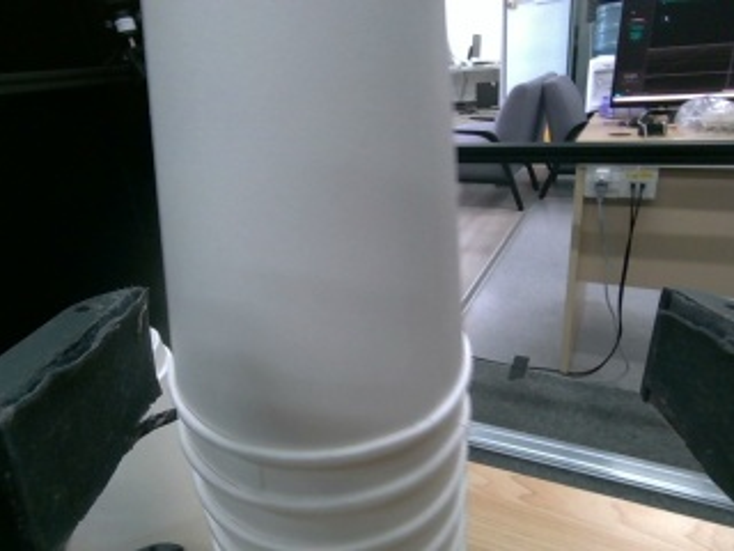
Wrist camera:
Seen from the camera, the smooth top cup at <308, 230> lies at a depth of 4.0 inches.
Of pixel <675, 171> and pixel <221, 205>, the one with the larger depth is pixel <675, 171>.
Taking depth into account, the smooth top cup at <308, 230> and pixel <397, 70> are 1.4 inches apart.
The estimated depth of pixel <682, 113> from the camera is 52.0 inches.
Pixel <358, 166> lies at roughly 3.9 inches from the camera.
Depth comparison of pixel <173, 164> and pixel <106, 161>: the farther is pixel <106, 161>.
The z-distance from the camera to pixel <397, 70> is 3.9 inches.
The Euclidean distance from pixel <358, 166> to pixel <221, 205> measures 1.2 inches.
